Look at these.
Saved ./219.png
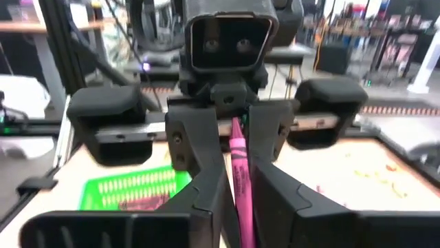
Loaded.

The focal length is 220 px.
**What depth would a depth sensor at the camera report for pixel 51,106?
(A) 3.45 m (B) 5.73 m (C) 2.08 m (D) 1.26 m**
(C) 2.08 m

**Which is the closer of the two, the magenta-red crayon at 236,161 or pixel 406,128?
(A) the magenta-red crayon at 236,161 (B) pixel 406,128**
(A) the magenta-red crayon at 236,161

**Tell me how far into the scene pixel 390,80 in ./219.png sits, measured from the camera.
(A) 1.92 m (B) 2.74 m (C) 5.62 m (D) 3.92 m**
(D) 3.92 m

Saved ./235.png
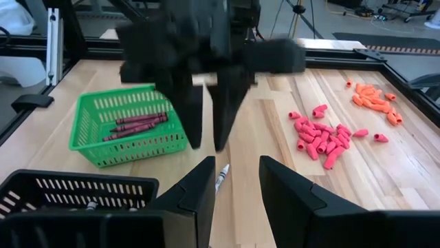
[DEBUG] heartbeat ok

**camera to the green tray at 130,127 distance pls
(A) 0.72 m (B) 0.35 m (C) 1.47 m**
(B) 0.35 m

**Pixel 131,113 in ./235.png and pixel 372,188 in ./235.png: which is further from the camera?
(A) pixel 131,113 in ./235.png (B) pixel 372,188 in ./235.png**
(A) pixel 131,113 in ./235.png

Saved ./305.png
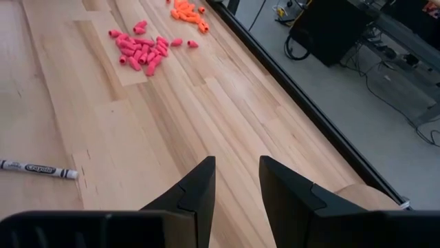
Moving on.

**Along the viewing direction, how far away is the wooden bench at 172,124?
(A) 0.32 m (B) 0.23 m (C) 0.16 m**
(A) 0.32 m

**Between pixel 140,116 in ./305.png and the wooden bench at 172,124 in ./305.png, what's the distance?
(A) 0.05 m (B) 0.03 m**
(A) 0.05 m

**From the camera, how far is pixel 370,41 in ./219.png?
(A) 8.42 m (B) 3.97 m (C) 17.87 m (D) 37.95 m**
(B) 3.97 m

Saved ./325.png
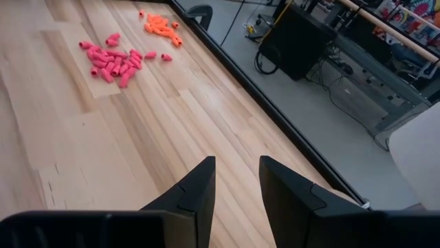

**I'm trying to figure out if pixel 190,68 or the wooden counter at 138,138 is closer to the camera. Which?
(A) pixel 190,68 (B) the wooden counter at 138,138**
(B) the wooden counter at 138,138

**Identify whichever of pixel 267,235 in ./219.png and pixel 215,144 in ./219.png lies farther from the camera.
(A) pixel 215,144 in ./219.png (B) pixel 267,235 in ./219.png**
(A) pixel 215,144 in ./219.png

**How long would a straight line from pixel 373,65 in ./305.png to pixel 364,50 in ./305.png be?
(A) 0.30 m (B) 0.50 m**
(A) 0.30 m

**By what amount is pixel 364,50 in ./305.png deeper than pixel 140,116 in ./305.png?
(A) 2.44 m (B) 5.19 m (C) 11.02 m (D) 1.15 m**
(A) 2.44 m

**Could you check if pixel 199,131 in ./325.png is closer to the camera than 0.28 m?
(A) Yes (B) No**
(B) No

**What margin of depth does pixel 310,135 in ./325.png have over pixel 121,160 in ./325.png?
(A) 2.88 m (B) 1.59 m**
(B) 1.59 m

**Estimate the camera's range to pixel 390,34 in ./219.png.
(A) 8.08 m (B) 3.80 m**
(B) 3.80 m

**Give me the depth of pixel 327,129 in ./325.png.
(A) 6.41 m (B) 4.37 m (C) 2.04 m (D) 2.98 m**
(C) 2.04 m

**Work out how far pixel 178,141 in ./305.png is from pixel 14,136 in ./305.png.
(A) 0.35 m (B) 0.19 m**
(B) 0.19 m

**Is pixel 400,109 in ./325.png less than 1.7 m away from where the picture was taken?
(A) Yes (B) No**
(B) No

